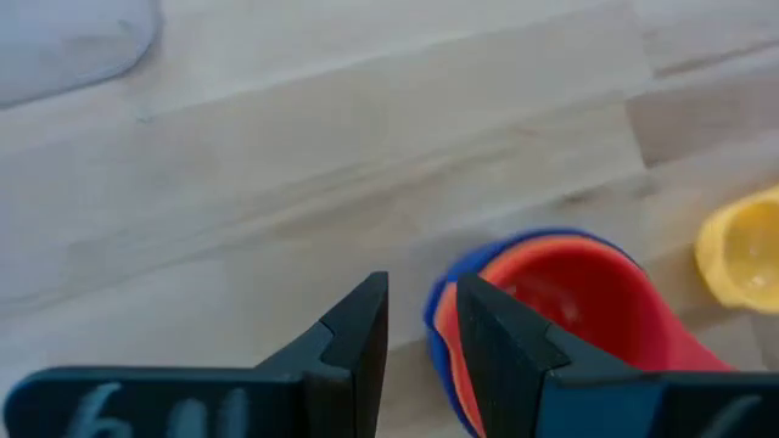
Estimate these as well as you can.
The lateral shift required before the jaws line up with the yellow cup is 0.163 metres right.
Along the gripper's pointing direction, the yellow cup lies ahead of the fingertips by 0.085 metres.
